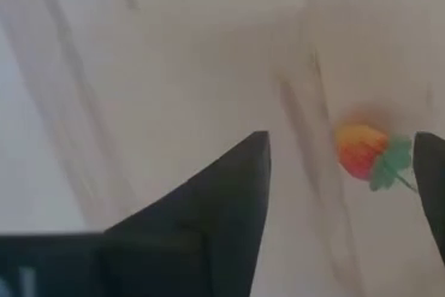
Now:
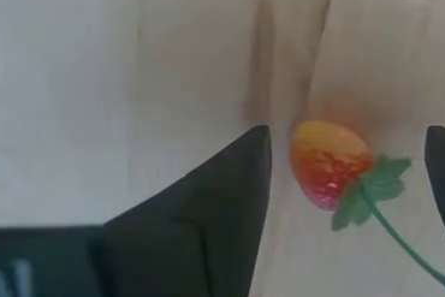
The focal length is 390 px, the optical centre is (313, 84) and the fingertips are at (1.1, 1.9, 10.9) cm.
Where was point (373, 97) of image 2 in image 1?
[374, 104]
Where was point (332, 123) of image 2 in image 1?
[355, 127]
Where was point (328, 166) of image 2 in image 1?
[363, 155]
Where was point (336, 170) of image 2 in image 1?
[369, 156]
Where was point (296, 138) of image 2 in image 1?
[337, 139]
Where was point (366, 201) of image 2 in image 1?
[390, 171]
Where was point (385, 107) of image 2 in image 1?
[386, 108]
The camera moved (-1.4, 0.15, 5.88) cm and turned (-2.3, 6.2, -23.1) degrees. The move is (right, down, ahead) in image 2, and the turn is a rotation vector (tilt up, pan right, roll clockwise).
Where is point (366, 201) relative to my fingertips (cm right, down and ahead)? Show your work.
In image 1: (390, 171)
Lens distortion: small
Without the rotation = (390, 171) rotated by (2.3, -6.2, 23.1) degrees = (311, 169)
Parallax in x = 311 - 366 = -55 px
Pixels from centre = 311 - 313 = -2 px
Depth = (focal length · move right - pixels from centre · move ahead) / parallax = (390 · (-1.4) - (-2) · 5.88) / (-55) = (-546 - (-11.76)) / (-55) = -534.24 / (-55) = 9.7 cm
Right of the camera = (x - centre x) · depth / focal length = (366 - 313) · 9.7 / 390 = 1.3 cm
Down from the camera = (y - centre y) · depth / focal length = (201 - 84) · 9.7 / 390 = 2.9 cm
From the fingertips = (right, down, depth) - fingertips = (1.3, 2.9, 9.7) - (1.1, 1.9, 10.9) = (0.2, 1.0, -1.2) cm
Would closing now pinch that exact spot? yes
